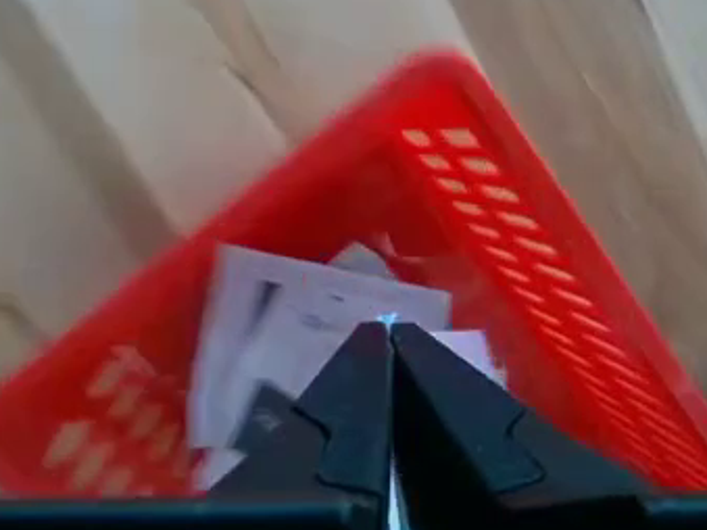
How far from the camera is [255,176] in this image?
6.65 inches

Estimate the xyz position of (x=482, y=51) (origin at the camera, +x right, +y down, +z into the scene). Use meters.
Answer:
(0.032, -0.054, 0.169)

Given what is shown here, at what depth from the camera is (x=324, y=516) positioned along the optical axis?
1.43 inches

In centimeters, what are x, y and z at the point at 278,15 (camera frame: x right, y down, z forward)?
(-1.8, -6.0, 16.0)

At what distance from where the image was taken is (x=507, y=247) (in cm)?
16.0

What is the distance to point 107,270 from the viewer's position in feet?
0.559

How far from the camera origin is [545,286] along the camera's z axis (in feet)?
0.525

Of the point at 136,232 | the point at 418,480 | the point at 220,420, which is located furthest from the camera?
the point at 136,232

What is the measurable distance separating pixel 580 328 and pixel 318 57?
90 millimetres

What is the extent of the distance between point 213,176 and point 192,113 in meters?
0.016

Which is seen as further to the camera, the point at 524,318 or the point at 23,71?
the point at 524,318

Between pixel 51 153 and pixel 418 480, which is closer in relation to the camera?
pixel 418 480

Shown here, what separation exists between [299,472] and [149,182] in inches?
4.71

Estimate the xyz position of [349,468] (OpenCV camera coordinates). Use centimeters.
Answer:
(0.0, 1.9, 6.3)

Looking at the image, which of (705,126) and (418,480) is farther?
(705,126)

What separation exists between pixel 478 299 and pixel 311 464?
12.2 centimetres

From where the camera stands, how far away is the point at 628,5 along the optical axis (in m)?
0.170

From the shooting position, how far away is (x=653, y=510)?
1.45 inches

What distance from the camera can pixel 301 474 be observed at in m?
0.062

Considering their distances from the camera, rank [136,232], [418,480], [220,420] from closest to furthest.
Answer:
[418,480], [220,420], [136,232]

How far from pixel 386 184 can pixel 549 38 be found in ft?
0.181

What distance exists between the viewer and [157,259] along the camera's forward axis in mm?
170
